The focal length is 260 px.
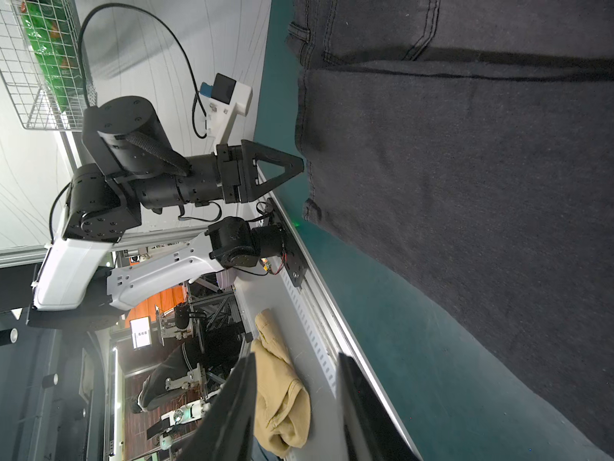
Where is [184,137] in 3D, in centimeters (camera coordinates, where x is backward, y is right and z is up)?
(-62.6, -31.3, 22.0)

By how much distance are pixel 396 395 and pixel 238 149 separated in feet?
1.095

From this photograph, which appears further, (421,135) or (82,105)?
(82,105)

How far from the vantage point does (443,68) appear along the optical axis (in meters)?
0.230

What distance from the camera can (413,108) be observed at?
0.844ft

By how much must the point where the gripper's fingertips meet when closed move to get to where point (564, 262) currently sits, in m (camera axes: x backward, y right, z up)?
(-0.091, 0.178, 0.030)

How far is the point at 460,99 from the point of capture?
0.728 ft

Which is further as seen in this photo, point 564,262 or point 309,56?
point 309,56

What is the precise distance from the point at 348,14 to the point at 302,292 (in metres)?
0.411

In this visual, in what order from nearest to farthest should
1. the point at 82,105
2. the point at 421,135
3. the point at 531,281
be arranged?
the point at 531,281 → the point at 421,135 → the point at 82,105

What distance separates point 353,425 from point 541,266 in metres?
0.195

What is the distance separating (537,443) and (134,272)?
0.511 metres

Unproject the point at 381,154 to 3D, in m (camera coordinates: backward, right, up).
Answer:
(-0.301, 0.083, 0.081)

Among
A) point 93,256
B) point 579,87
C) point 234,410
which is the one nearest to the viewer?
point 234,410

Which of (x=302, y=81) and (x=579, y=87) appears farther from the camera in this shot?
(x=302, y=81)

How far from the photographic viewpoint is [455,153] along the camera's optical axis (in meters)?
0.233

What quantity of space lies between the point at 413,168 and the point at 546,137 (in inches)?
3.89

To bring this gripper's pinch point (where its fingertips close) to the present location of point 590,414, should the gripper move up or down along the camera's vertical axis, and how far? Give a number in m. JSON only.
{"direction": "down", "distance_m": 0.062}

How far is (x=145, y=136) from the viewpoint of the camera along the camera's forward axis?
9.09 inches

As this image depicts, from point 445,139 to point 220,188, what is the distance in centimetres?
23.2

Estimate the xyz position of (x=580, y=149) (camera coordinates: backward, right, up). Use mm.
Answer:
(-174, 167, 47)

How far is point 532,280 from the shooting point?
0.662 feet

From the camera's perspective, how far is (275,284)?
2.032 ft

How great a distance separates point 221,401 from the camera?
75 millimetres

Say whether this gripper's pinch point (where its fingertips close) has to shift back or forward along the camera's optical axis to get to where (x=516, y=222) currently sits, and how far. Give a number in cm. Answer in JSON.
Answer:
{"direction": "forward", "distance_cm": 10.9}

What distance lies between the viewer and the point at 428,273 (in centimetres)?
27.0

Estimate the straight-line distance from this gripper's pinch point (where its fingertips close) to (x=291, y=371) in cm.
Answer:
52.2
